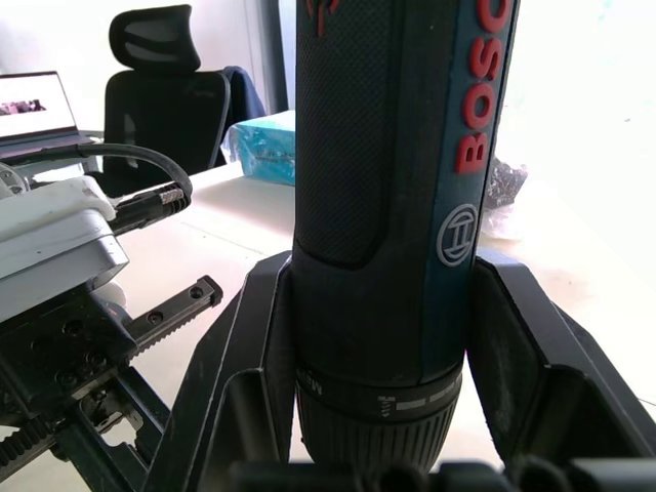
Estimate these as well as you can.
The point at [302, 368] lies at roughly 84 millimeters from the camera.
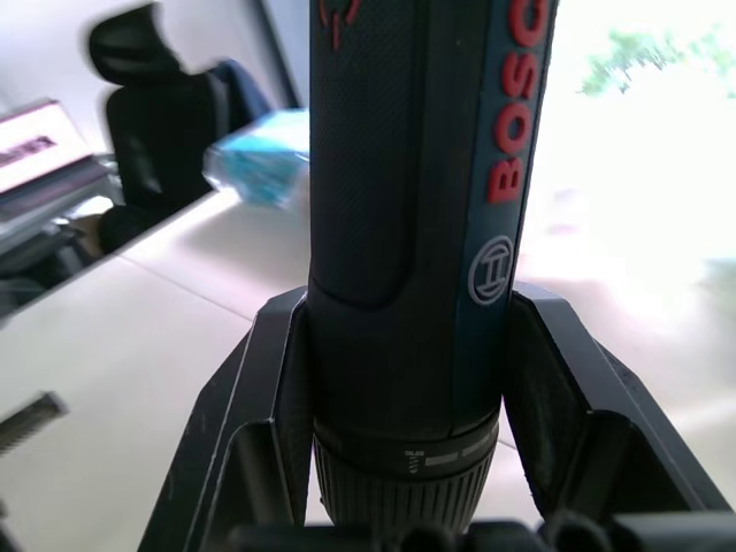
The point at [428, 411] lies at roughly 73 millimeters from the camera.
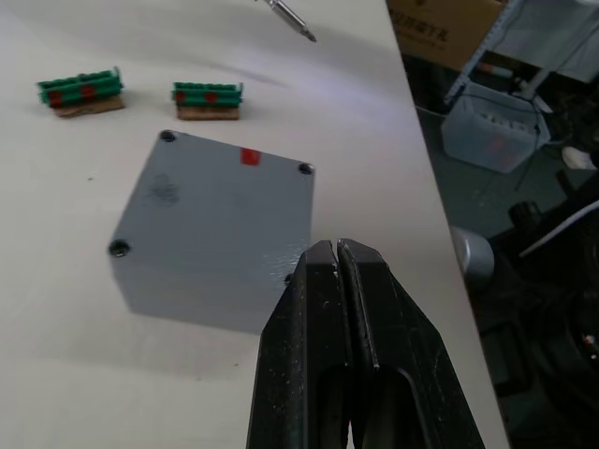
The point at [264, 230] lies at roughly 159 millimeters from the camera.
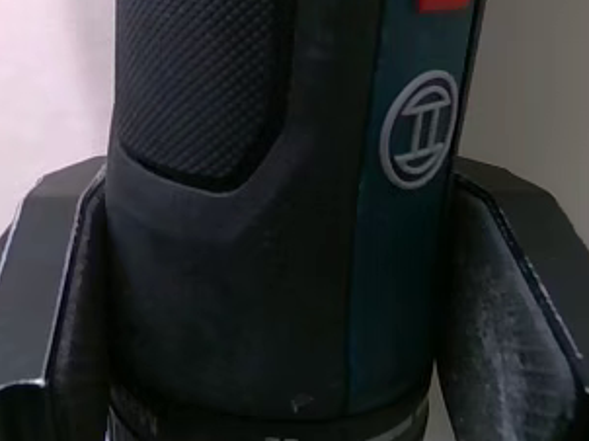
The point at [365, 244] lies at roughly 72 millimeters from the camera.
